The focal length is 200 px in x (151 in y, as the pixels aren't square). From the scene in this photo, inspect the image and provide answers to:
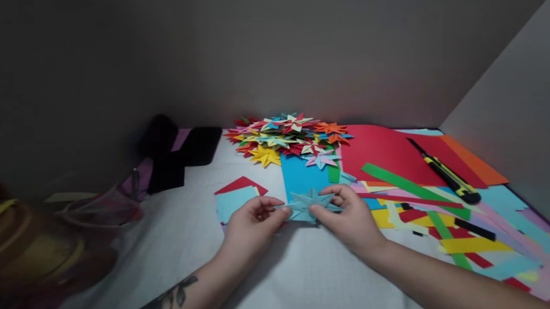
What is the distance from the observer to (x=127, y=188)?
0.441 m

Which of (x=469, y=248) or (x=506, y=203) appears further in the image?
(x=506, y=203)

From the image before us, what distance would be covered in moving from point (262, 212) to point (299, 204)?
0.203 feet

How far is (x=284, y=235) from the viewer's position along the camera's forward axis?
1.140 ft

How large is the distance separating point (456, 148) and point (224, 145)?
1.953 ft

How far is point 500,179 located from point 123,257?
70.5 cm

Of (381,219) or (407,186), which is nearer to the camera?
(381,219)

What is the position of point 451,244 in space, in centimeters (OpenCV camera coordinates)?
(28.1, 19.0, 31.9)

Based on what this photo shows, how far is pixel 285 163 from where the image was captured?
18.38 inches

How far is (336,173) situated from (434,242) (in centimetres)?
21.0

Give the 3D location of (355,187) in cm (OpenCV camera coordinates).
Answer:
(16.0, 8.5, 40.1)

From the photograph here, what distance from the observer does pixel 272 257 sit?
325 mm

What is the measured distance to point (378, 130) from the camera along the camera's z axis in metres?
0.523

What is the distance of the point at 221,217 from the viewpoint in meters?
0.373

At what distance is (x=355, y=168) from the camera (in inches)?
17.19

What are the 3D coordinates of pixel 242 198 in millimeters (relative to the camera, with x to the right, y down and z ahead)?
(-58, 106, 402)

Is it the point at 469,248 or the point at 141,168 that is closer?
the point at 469,248

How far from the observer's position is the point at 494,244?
12.46 inches

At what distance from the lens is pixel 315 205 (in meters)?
0.317

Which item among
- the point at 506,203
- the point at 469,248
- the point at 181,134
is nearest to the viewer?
the point at 469,248

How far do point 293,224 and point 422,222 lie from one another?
0.222m

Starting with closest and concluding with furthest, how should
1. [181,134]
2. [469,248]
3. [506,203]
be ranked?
[469,248], [506,203], [181,134]

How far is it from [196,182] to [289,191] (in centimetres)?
18.8
